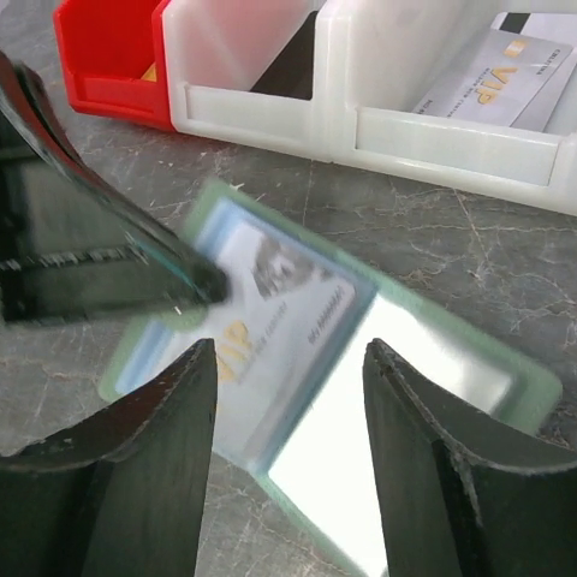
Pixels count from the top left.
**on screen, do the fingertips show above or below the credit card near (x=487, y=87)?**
below

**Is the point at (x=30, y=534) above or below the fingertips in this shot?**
below

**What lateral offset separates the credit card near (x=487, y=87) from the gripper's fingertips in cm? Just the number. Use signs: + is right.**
+10.4

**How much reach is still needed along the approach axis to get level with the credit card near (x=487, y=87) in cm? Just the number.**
17.7

